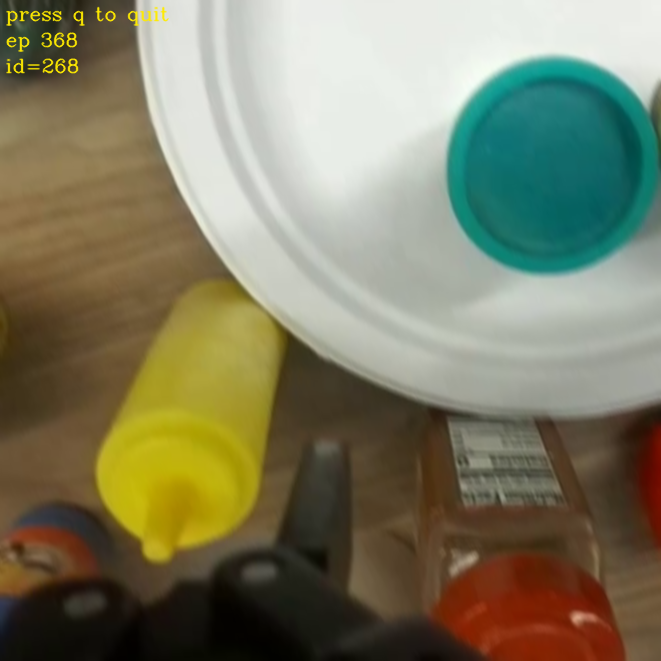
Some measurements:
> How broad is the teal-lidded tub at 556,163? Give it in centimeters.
5.0cm.
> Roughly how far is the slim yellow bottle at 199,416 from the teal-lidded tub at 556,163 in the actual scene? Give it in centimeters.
10.0cm.
